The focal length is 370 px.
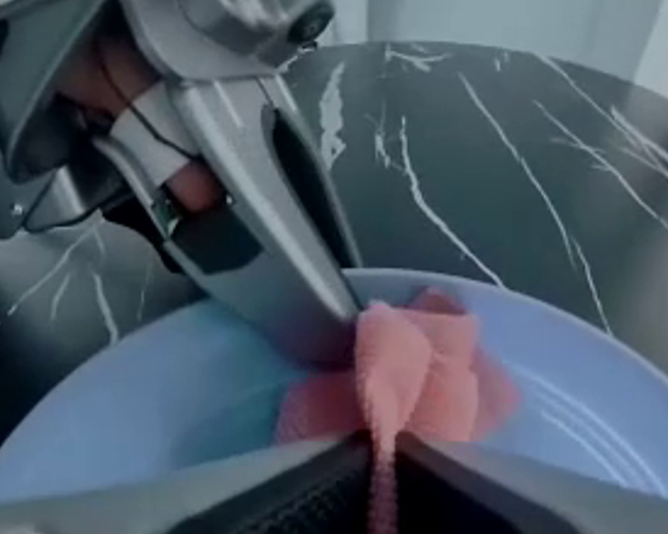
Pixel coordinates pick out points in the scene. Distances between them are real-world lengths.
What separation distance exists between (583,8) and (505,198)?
51.5cm

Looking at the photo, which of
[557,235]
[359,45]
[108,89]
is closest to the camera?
[108,89]

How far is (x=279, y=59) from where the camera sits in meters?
0.12

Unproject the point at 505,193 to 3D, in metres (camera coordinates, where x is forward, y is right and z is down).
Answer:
(0.219, 0.111, -0.048)

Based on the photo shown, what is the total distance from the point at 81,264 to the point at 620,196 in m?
0.35

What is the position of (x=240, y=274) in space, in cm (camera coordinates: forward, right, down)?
(10.1, -2.6, 0.2)

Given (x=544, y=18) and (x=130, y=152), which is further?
(x=544, y=18)

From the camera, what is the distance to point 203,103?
7.8cm

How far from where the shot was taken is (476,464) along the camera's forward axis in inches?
3.27

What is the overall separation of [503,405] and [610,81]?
52.8 centimetres

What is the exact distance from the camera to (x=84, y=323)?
166mm

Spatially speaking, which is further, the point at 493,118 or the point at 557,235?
the point at 493,118

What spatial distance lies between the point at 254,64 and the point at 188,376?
0.342 ft

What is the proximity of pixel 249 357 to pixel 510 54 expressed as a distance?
0.55m

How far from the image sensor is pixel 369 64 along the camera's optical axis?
401 mm

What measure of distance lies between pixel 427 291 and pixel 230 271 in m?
0.07

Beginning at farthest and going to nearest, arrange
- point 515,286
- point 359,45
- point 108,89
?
point 359,45
point 515,286
point 108,89

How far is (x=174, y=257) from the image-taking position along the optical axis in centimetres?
9.8

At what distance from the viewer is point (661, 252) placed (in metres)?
0.17

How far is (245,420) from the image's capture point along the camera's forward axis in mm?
124

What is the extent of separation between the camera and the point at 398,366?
11.1 centimetres

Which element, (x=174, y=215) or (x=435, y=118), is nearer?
(x=174, y=215)

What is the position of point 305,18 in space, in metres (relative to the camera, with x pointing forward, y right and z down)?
(0.108, -0.011, -0.082)
